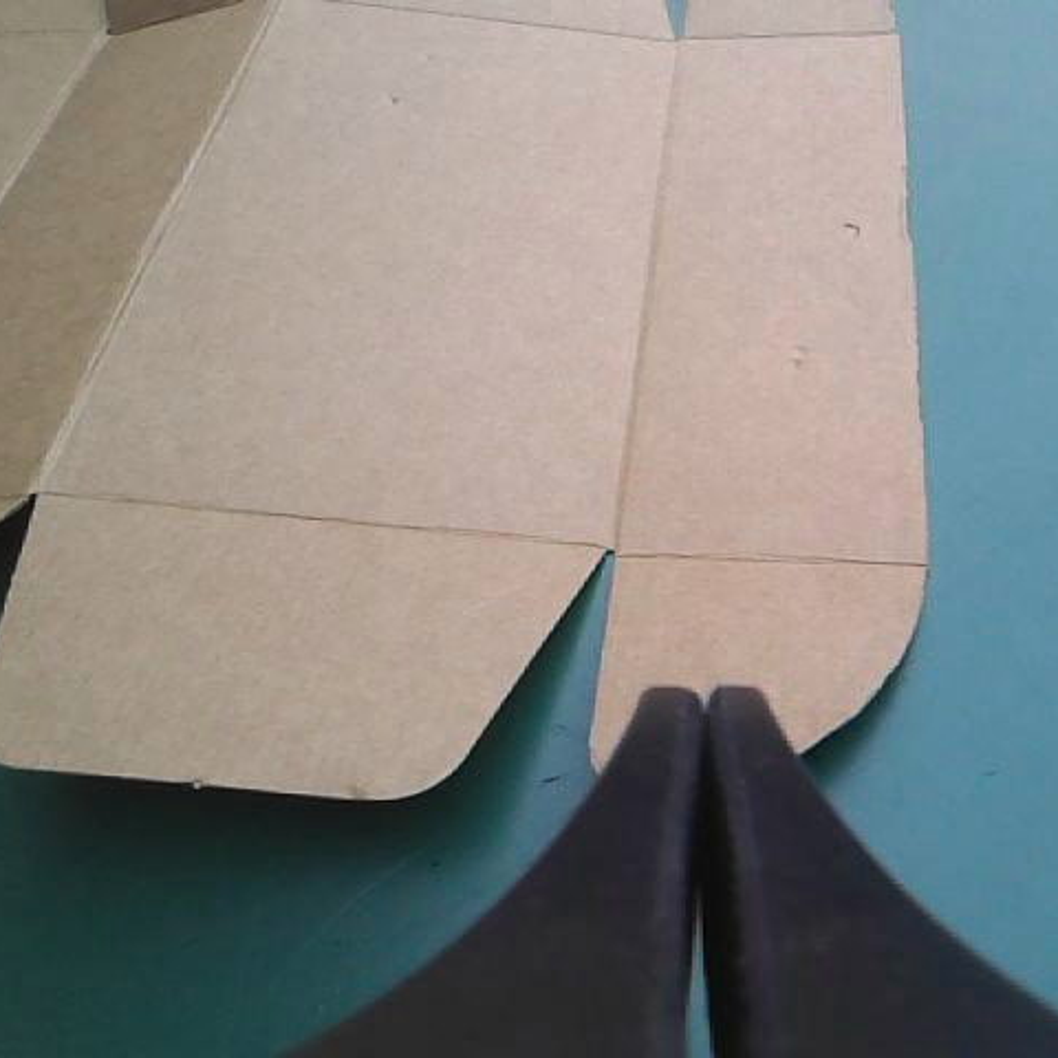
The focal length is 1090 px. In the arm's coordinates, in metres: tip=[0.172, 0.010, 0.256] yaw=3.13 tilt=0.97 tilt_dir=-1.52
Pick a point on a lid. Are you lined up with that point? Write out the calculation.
Lid: at (461, 287)
Spot straight below the gripper: (746, 1027)
Error right in the picture ~ -0.105 m
Error up in the picture ~ 0.253 m
Picture right, in the arm's axes = (cos(yaw), sin(yaw)) = (cos(3.13), sin(3.13)) = (-1.000, 0.012)
Picture up, in the arm's axes = (-sin(yaw), cos(yaw)) = (-0.012, -1.000)
Move = error right * picture right + error up * picture up = -0.105 * (-1.000, 0.012) + 0.253 * (-0.012, -1.000) = (0.102, -0.254) m
Target = tip + move = (0.172, 0.010) + (0.102, -0.254) = (0.274, -0.244) m
Distance to move = sqrt(0.102**2 + (-0.254)**2) = 0.274 m
Lined up (within 0.02 m)? 0.274 >= 0.02, so no
